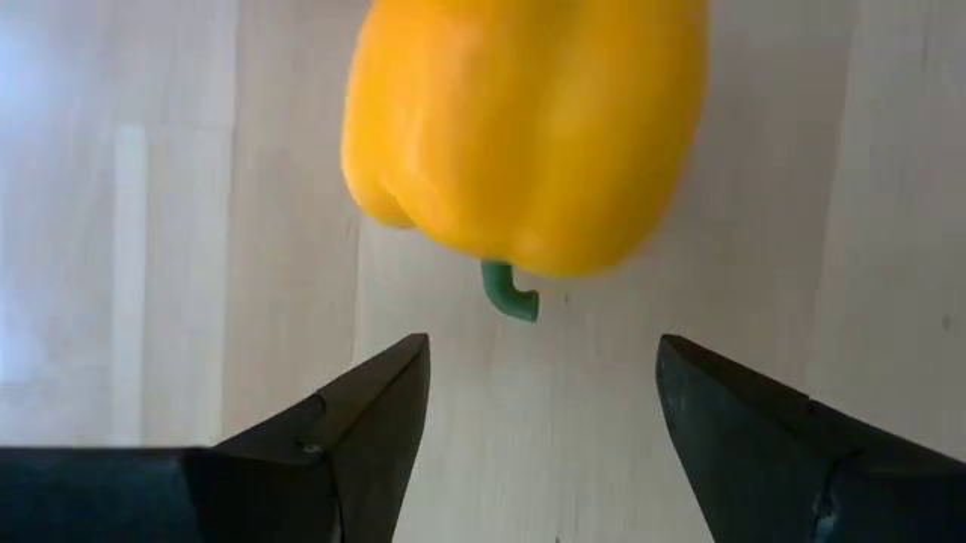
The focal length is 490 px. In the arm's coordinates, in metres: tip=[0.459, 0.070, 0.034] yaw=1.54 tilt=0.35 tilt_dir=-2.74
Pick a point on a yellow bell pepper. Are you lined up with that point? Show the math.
Yellow bell pepper: at (527, 128)
Going straight down, the gripper lands at: (541, 334)
Offset right in the picture: about 0.001 m
Offset up in the picture: about 0.043 m
Picture right, in the arm's axes = (cos(yaw), sin(yaw)) = (cos(1.54), sin(1.54)) = (0.031, 1.000)
Picture up, in the arm's axes = (-sin(yaw), cos(yaw)) = (-1.000, 0.031)
Move = offset right * picture right + offset up * picture up = 0.001 * (0.031, 1.000) + 0.043 * (-1.000, 0.031) = (-0.043, 0.002) m
Goal = tip + move = (0.459, 0.070) + (-0.043, 0.002) = (0.416, 0.072) m
Distance to move = sqrt((-0.043)^2 + 0.002^2) = 0.043 m
Lined up (within 0.02 m)? 0.043 >= 0.02, so no
